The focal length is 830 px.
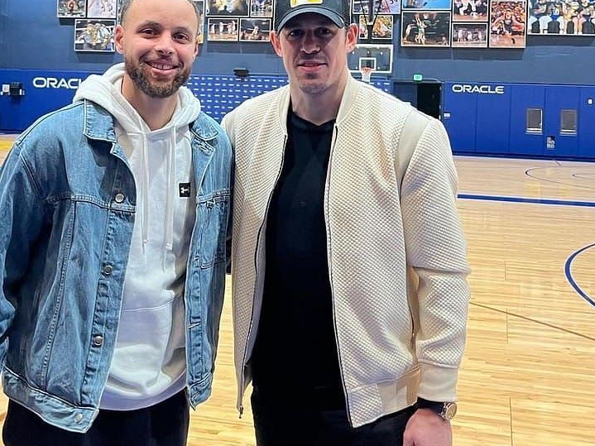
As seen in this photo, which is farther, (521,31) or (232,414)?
(521,31)

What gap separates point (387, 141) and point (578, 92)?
24493 mm

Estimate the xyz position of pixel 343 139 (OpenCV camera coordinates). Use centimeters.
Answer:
(11, -19, 193)

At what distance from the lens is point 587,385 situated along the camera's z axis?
4685 mm

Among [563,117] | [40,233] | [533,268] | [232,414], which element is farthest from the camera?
[563,117]

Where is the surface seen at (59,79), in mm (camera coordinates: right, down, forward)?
(-7942, -4815, 27508)

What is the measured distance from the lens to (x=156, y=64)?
180 cm

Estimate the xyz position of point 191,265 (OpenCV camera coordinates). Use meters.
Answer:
(-0.24, 0.10, 1.85)

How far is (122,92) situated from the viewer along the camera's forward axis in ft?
6.15

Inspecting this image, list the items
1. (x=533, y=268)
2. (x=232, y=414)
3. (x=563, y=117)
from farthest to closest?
(x=563, y=117), (x=533, y=268), (x=232, y=414)

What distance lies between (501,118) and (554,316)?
19.9 m

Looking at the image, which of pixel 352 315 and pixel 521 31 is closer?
pixel 352 315

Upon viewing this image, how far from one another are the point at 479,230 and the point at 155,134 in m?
9.22

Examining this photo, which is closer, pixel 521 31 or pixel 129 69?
pixel 129 69

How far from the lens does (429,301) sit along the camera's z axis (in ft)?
6.20

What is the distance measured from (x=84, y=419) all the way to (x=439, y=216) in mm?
890

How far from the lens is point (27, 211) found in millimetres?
1707

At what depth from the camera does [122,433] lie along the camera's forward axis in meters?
1.82

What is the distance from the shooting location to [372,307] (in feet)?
6.24

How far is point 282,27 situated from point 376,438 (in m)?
0.97

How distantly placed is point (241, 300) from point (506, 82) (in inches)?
966

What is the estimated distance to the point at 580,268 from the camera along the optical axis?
834 cm

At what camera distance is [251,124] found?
2069 mm
